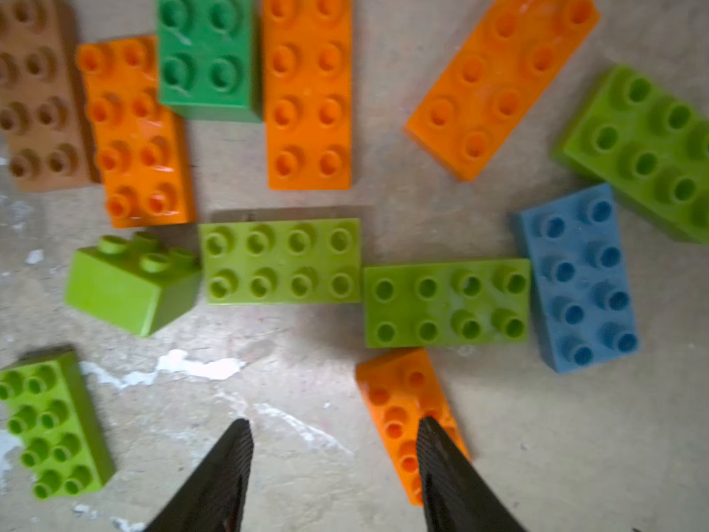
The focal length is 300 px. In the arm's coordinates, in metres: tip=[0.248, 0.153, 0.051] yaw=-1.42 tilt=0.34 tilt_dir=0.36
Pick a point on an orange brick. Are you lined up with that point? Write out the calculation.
Orange brick: at (400, 400)
Where the gripper would land: (340, 371)
Gap right in the image ≈ 0.025 m
Gap up in the image ≈ -0.006 m
Image right, in the arm's axes = (cos(yaw), sin(yaw)) = (cos(-1.42), sin(-1.42)) = (0.150, -0.989)
Image up, in the arm's axes = (-sin(yaw), cos(yaw)) = (0.989, 0.150)
Move = gap right × image right + gap up × image up = 0.025 × (0.150, -0.989) + (-0.006) × (0.989, 0.150) = (-0.002, -0.026) m
Target = tip + move = (0.248, 0.153) + (-0.002, -0.026) = (0.246, 0.127) m
Length of the move = √((-0.002)² + (-0.026)²) = 0.026 m
Lined up (within 0.02 m)? 0.026 ≥ 0.02, so no
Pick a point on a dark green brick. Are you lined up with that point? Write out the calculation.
Dark green brick: at (207, 56)
Where the gripper would land: (340, 371)
Gap right in the image ≈ -0.045 m
Gap up in the image ≈ 0.113 m
Image right, in the arm's axes = (cos(yaw), sin(yaw)) = (cos(-1.42), sin(-1.42)) = (0.150, -0.989)
Image up, in the arm's axes = (-sin(yaw), cos(yaw)) = (0.989, 0.150)
Move = gap right × image right + gap up × image up = -0.045 × (0.150, -0.989) + 0.113 × (0.989, 0.150) = (0.105, 0.061) m
Target = tip + move = (0.248, 0.153) + (0.105, 0.061) = (0.353, 0.214) m
Length of the move = √(0.105² + 0.061²) = 0.121 m
Lined up (within 0.02 m)? 0.121 ≥ 0.02, so no
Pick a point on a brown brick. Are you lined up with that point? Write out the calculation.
Brown brick: at (30, 92)
Where the gripper would land: (340, 371)
Gap right in the image ≈ -0.121 m
Gap up in the image ≈ 0.107 m
Image right, in the arm's axes = (cos(yaw), sin(yaw)) = (cos(-1.42), sin(-1.42)) = (0.150, -0.989)
Image up, in the arm's axes = (-sin(yaw), cos(yaw)) = (0.989, 0.150)
Move = gap right × image right + gap up × image up = -0.121 × (0.150, -0.989) + 0.107 × (0.989, 0.150) = (0.088, 0.136) m
Target = tip + move = (0.248, 0.153) + (0.088, 0.136) = (0.336, 0.289) m
Length of the move = √(0.088² + 0.136²) = 0.162 m
Lined up (within 0.02 m)? 0.162 ≥ 0.02, so no
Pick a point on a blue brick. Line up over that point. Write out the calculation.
Blue brick: at (577, 280)
Where the gripper would land: (340, 371)
Gap right in the image ≈ 0.090 m
Gap up in the image ≈ 0.043 m
Image right, in the arm's axes = (cos(yaw), sin(yaw)) = (cos(-1.42), sin(-1.42)) = (0.150, -0.989)
Image up, in the arm's axes = (-sin(yaw), cos(yaw)) = (0.989, 0.150)
Move = gap right × image right + gap up × image up = 0.090 × (0.150, -0.989) + 0.043 × (0.989, 0.150) = (0.056, -0.083) m
Target = tip + move = (0.248, 0.153) + (0.056, -0.083) = (0.304, 0.070) m
Length of the move = √(0.056² + (-0.083)²) = 0.100 m
Lined up already (within 0.02 m)? 0.100 ≥ 0.02, so no
